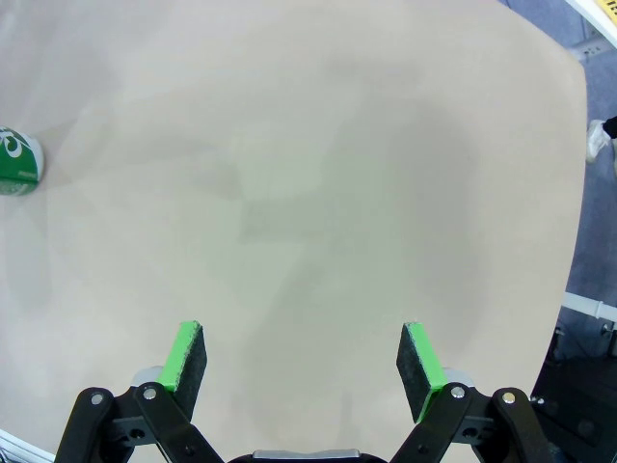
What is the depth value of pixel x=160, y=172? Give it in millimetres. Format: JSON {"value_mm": 249}
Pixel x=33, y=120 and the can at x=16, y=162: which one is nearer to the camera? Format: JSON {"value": "can at x=16, y=162"}
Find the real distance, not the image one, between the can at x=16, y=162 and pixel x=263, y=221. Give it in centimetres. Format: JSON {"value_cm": 20.2}
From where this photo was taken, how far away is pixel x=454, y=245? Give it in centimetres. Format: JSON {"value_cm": 30.0}
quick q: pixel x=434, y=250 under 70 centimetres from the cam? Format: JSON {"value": true}
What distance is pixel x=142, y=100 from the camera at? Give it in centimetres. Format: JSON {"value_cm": 24.0}
